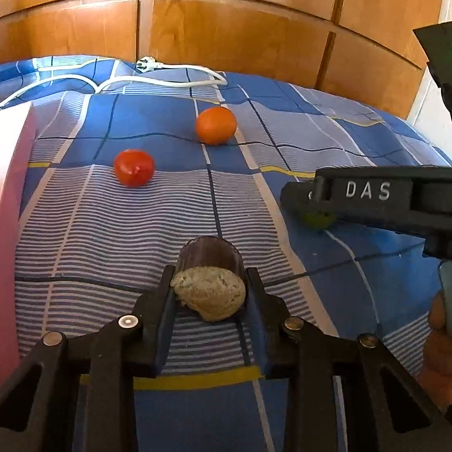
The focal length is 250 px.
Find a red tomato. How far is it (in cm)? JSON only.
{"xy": [132, 165], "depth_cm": 16.5}
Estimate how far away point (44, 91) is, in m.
0.31
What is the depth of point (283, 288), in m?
0.13
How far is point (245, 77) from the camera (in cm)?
41.8
